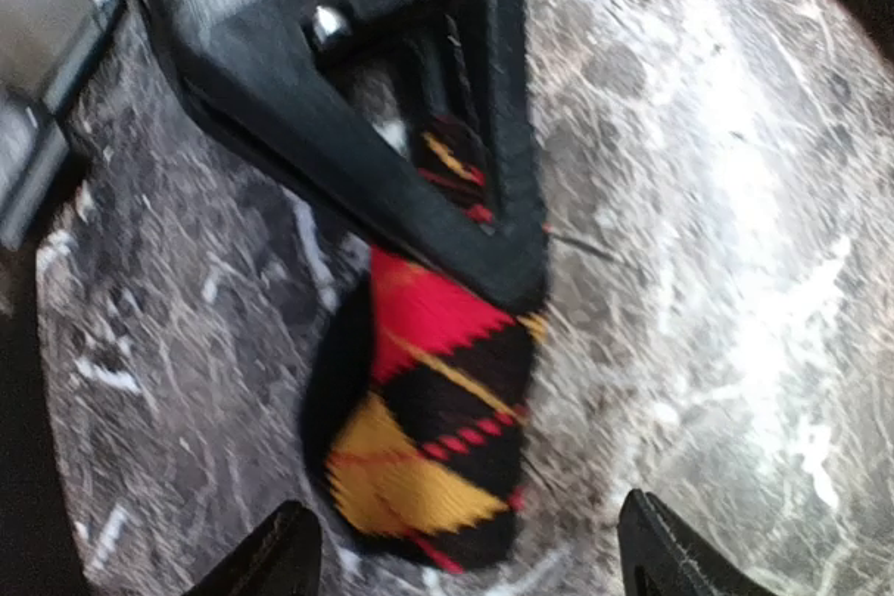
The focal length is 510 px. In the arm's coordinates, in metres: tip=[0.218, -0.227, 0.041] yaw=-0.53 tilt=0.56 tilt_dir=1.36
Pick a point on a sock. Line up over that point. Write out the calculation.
Sock: pixel (414, 418)
Where the gripper would land: (471, 526)
Error right in the picture ≈ -0.010 m
Error up in the picture ≈ 0.023 m
Picture right, in the arm's axes = (cos(yaw), sin(yaw)) = (cos(-0.53), sin(-0.53)) = (0.863, -0.506)
Picture up, in the arm's axes = (-sin(yaw), cos(yaw)) = (0.506, 0.863)
Move = error right × picture right + error up × picture up = -0.010 × (0.863, -0.506) + 0.023 × (0.506, 0.863) = (0.003, 0.025) m
Goal = tip + move = (0.218, -0.227) + (0.003, 0.025) = (0.221, -0.202) m
Distance to move = √(0.003² + 0.025²) = 0.025 m
Lined up already (within 0.02 m)? 0.025 ≥ 0.02, so no
